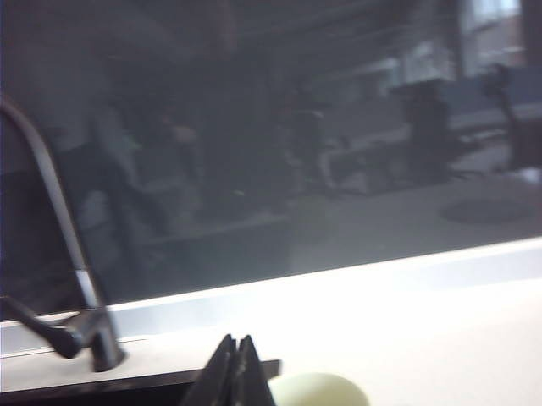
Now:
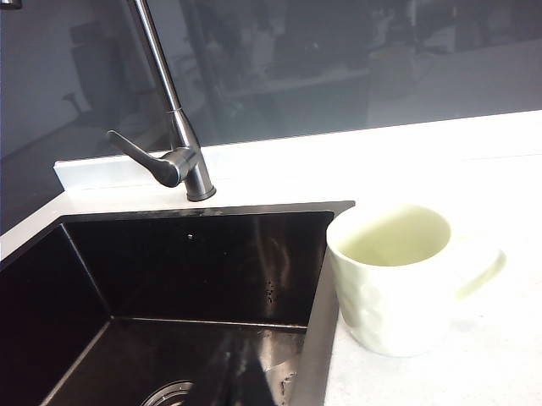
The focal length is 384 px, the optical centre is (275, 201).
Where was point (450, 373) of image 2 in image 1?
out of view
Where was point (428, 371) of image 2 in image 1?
out of view
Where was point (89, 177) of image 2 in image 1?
out of view
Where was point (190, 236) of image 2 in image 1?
out of view
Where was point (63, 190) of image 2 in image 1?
out of view
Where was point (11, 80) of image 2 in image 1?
out of view
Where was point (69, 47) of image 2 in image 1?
out of view
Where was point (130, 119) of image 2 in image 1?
[30, 278]
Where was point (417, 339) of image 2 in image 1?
out of view
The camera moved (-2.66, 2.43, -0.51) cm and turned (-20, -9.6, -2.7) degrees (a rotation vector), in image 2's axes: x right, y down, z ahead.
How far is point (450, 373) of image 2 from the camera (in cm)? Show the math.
Same point in image 1: out of view, so can't triangulate
Depth by eye ≈ 27.1 cm
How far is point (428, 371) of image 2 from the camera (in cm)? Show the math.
Same point in image 1: out of view, so can't triangulate
Depth by eye ≈ 27.5 cm
